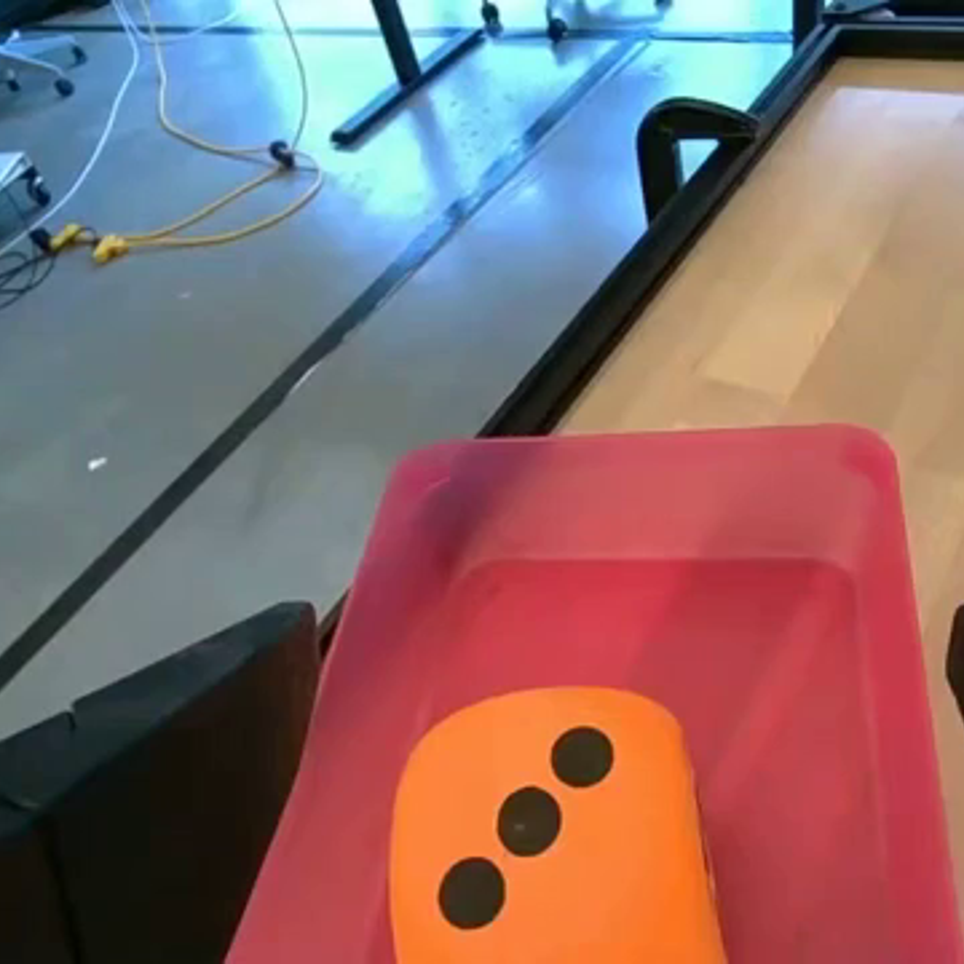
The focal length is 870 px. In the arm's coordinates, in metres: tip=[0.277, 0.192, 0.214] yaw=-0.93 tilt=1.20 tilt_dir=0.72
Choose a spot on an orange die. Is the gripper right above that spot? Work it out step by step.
Orange die: pixel (550, 860)
Where the gripper would land: below the picture
Gap right in the picture ~ -0.034 m
Gap up in the picture ~ 0.029 m
Picture right, in the arm's axes = (cos(yaw), sin(yaw)) = (cos(-0.93), sin(-0.93)) = (0.598, -0.802)
Picture up, in the arm's axes = (-sin(yaw), cos(yaw)) = (0.802, 0.598)
Move = gap right * picture right + gap up * picture up = -0.034 * (0.598, -0.802) + 0.029 * (0.802, 0.598) = (0.003, 0.045) m
Target = tip + move = (0.277, 0.192) + (0.003, 0.045) = (0.280, 0.237) m
Length of the move = sqrt(0.003**2 + 0.045**2) = 0.045 m
Lined up (within 0.02 m)? 0.045 >= 0.02, so no
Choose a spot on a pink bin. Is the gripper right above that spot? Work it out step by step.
Pink bin: pixel (676, 566)
Where the gripper would land: below the picture
Gap right in the picture ~ 0.005 m
Gap up in the picture ~ 0.193 m
Picture right, in the arm's axes = (cos(yaw), sin(yaw)) = (cos(-0.93), sin(-0.93)) = (0.598, -0.802)
Picture up, in the arm's axes = (-sin(yaw), cos(yaw)) = (0.802, 0.598)
Move = gap right * picture right + gap up * picture up = 0.005 * (0.598, -0.802) + 0.193 * (0.802, 0.598) = (0.158, 0.111) m
Target = tip + move = (0.277, 0.192) + (0.158, 0.111) = (0.435, 0.303) m
Length of the move = sqrt(0.158**2 + 0.111**2) = 0.193 m
Lined up (within 0.02 m)? 0.193 >= 0.02, so no
